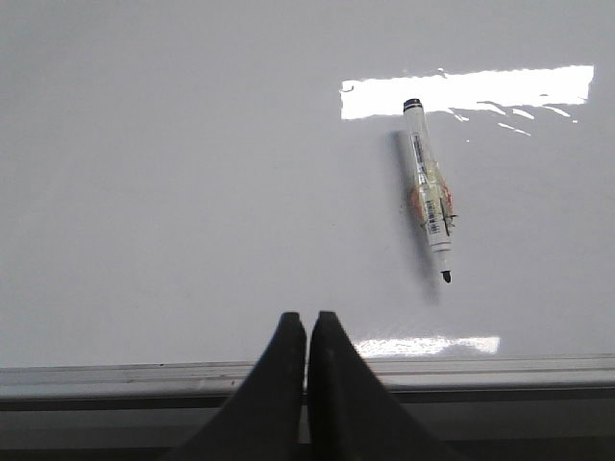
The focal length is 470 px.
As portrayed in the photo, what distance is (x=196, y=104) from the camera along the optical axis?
0.379 metres

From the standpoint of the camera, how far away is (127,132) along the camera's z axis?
0.370m

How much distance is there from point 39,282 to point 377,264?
9.24 inches

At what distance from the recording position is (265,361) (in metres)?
0.086

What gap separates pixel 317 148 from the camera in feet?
1.211

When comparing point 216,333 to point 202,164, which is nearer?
point 216,333

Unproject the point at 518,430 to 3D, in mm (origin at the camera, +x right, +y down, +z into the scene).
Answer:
(153, 160, 349)

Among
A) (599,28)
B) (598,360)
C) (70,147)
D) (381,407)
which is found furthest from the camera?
(599,28)

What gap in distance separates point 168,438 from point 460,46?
369 millimetres

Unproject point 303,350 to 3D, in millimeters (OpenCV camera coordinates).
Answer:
(-1, 27, 94)

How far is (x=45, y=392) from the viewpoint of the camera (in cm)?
30.5

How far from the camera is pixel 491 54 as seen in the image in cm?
39.8

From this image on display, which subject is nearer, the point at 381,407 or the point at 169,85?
the point at 381,407

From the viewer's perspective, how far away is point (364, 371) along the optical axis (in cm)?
8.4

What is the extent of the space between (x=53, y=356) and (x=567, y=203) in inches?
14.84

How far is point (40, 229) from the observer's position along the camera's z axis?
342mm

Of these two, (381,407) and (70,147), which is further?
(70,147)

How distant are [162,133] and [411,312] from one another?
23.0 centimetres

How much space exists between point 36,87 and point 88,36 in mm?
61

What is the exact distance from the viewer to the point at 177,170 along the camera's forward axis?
0.360 meters

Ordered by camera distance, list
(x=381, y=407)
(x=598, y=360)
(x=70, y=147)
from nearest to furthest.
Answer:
1. (x=381, y=407)
2. (x=598, y=360)
3. (x=70, y=147)

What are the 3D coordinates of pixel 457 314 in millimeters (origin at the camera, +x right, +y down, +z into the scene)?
(103, 71, 328)

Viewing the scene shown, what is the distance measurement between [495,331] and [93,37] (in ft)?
1.268
